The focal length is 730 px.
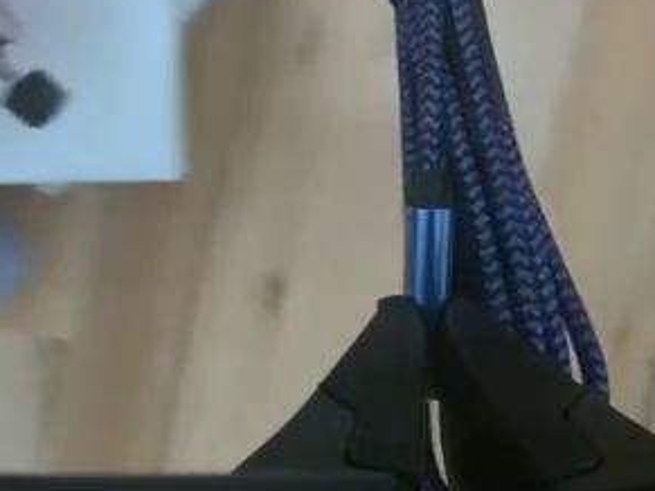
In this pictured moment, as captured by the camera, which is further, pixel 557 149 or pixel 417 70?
pixel 557 149

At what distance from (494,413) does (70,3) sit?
0.490 ft

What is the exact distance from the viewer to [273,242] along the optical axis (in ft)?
0.754

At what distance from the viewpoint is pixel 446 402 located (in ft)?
0.290

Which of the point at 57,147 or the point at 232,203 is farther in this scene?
the point at 232,203

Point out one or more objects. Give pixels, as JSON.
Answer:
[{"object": "dark blue braided cable", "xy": [473, 129]}]

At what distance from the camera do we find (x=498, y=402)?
73 mm

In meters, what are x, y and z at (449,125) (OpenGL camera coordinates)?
(0.019, 0.019, -0.112)

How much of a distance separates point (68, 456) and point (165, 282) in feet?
0.212

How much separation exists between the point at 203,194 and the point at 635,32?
5.70 inches

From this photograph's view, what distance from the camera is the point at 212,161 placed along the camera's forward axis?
22.2 cm

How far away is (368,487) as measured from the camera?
0.036 meters

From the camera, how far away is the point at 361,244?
233mm

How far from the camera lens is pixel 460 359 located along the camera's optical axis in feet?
0.277

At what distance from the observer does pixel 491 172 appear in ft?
0.364

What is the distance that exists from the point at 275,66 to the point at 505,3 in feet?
0.239

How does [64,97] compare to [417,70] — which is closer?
[417,70]

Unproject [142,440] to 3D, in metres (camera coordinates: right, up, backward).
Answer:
(-0.059, -0.062, -0.241)
